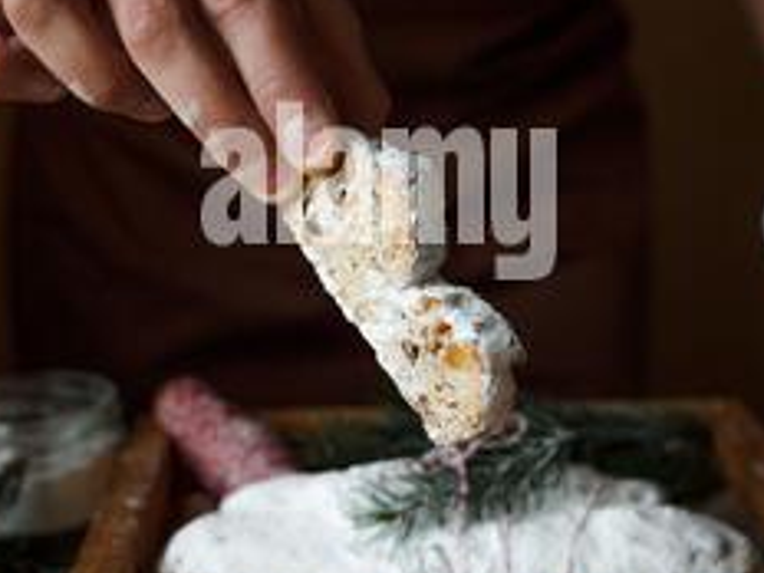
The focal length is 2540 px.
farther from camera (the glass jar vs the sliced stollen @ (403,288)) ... the glass jar
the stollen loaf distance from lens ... 102.1 centimeters
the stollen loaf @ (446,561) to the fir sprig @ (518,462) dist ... 5.3 centimeters
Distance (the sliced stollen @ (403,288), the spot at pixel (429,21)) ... 47.2 centimeters
